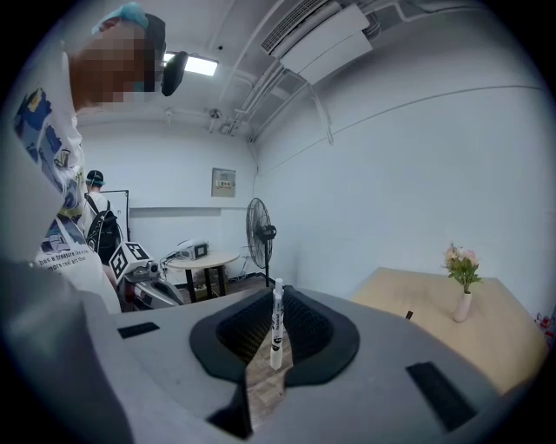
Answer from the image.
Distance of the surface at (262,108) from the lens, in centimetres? The depth is 184.5 centimetres.
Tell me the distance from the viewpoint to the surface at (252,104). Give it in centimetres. The surface at (252,104) sits about 165.8 centimetres away.
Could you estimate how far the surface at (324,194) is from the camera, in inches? I'd say 55.3 inches.
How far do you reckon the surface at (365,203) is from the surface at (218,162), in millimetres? It's about 2468 millimetres.
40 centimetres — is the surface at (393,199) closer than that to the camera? No
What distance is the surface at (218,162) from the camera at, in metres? Roughly 2.249 metres from the viewpoint.
